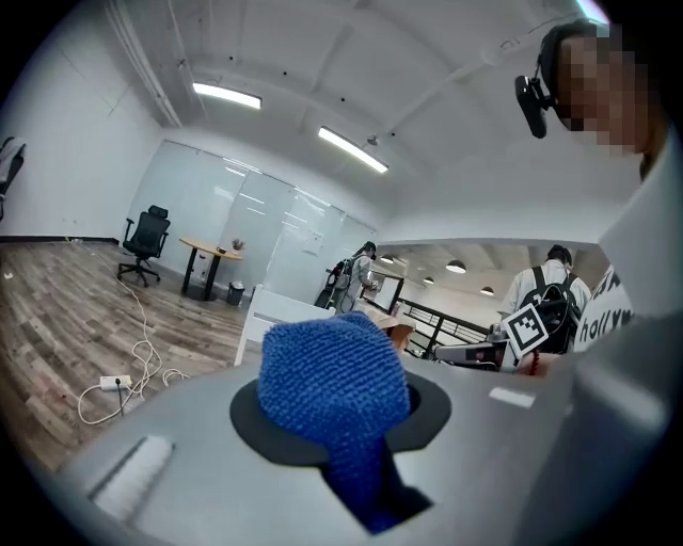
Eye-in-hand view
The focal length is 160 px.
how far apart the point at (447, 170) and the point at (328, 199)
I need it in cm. My estimate is 261.0 cm.
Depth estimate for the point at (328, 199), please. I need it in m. It's roughly 3.345 m from the lens.
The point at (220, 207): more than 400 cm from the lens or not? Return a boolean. False
